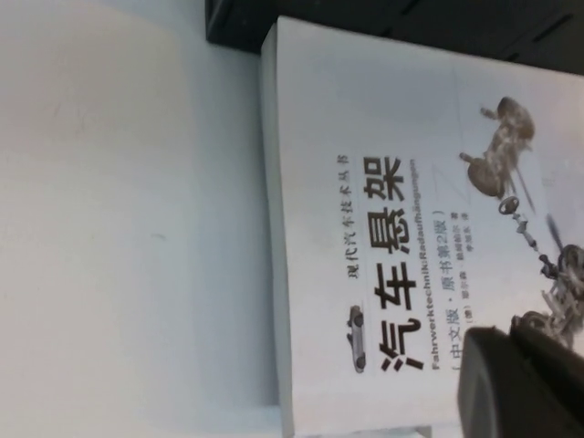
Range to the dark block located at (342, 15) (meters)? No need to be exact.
0.25 m
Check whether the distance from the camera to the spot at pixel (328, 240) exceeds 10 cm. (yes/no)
Yes
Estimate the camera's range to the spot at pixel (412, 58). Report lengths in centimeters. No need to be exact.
27 cm
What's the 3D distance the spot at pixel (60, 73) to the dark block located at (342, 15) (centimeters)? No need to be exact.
13 cm
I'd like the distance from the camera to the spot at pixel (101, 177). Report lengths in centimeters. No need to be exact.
24 cm
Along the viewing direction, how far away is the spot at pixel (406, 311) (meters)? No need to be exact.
0.23 m
